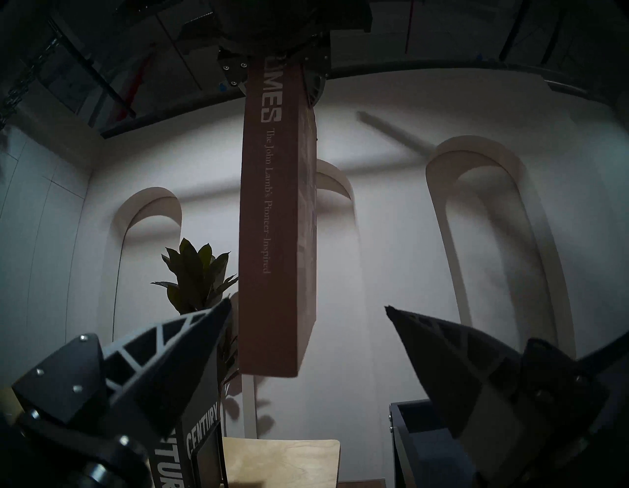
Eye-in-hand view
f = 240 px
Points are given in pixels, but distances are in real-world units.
Distance (the spot at pixel (327, 376), the spot at pixel (481, 83)) ... 8.7 feet
depth reading for the spot at pixel (481, 83) ... 5.7 feet
the spot at pixel (327, 376) depth estimate ... 4.8 feet
larger camera distance the spot at pixel (495, 449) or the spot at pixel (221, 115) ... the spot at pixel (221, 115)
lens-to-spot at pixel (76, 290) distance ... 5.7 feet
range the spot at pixel (221, 115) to the spot at pixel (443, 154) ... 6.3 feet
